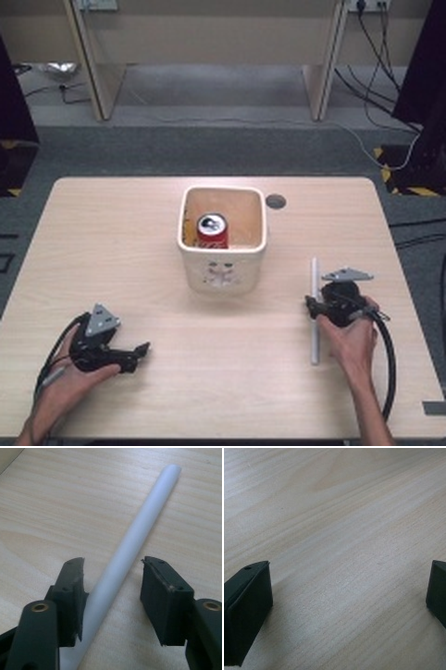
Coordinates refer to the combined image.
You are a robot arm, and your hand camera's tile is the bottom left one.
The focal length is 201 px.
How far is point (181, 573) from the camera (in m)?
0.117
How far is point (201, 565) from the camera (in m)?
0.119
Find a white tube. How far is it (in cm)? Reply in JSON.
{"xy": [131, 551], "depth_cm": 11.8}
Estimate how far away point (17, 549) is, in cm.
12.6
